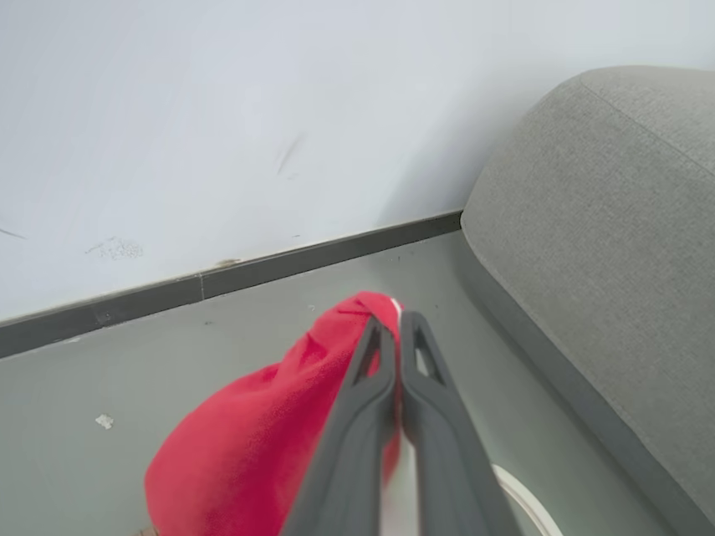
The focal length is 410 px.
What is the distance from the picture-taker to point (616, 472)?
451mm

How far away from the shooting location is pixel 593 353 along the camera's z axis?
1.279 feet

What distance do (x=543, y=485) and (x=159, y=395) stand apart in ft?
1.368

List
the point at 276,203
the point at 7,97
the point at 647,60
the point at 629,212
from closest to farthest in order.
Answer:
the point at 7,97, the point at 629,212, the point at 276,203, the point at 647,60

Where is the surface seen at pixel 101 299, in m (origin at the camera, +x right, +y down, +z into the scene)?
(-0.262, 0.033, 0.452)

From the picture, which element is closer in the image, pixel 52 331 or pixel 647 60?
pixel 52 331

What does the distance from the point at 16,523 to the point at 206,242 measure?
286 millimetres

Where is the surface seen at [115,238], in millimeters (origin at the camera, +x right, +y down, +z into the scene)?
(-223, -28, 407)

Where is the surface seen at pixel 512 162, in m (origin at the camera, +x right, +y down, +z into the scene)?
(0.167, -0.114, 0.428)

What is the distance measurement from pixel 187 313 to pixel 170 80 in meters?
0.275

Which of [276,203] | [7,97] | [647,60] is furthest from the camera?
[647,60]

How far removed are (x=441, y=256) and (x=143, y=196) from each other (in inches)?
16.46

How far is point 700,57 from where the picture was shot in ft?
2.148

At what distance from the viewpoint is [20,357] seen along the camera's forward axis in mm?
442

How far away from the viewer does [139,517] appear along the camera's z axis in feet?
1.200

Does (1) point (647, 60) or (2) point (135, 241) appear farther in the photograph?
(1) point (647, 60)

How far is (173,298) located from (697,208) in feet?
1.726

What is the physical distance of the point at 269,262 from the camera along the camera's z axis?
53.6 cm

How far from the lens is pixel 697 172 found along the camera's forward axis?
0.971 ft

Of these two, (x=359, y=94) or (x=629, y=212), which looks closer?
(x=629, y=212)

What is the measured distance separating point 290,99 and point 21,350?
0.371m

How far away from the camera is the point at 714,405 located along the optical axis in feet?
0.982

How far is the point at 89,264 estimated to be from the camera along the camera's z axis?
16.28 inches
